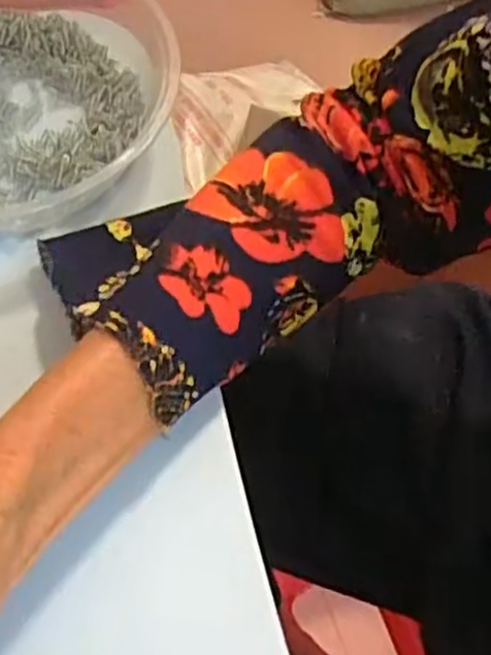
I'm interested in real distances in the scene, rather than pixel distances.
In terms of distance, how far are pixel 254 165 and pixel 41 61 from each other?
0.515 ft

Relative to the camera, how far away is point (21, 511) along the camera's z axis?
0.706 ft

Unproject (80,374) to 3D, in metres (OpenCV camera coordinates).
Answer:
(-0.053, 0.014, 0.234)

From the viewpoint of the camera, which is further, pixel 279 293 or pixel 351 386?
pixel 351 386

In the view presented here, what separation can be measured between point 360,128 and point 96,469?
167mm

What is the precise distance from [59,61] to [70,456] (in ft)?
0.755

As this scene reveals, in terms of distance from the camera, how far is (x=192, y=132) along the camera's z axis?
3.365 feet

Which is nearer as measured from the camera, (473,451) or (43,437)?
(43,437)

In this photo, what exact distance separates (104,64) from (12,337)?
0.525ft

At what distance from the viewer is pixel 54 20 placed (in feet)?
1.220

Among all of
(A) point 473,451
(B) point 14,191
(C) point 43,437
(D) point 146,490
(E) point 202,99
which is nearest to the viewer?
(C) point 43,437

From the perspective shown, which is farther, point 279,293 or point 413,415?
point 413,415

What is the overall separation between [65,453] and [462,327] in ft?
0.928

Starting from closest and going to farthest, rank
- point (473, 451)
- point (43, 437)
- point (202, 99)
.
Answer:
1. point (43, 437)
2. point (473, 451)
3. point (202, 99)

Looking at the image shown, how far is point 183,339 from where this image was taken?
10.84 inches

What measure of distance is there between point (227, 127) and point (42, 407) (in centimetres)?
85.5

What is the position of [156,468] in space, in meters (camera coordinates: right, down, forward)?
(-0.034, 0.051, 0.281)

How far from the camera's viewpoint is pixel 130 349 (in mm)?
245

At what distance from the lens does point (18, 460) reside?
8.47 inches

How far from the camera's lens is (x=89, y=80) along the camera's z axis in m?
0.363

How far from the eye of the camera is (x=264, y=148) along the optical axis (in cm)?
29.5

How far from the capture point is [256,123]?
1014mm

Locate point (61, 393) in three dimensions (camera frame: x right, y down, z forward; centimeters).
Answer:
(-5.7, 2.0, 22.9)
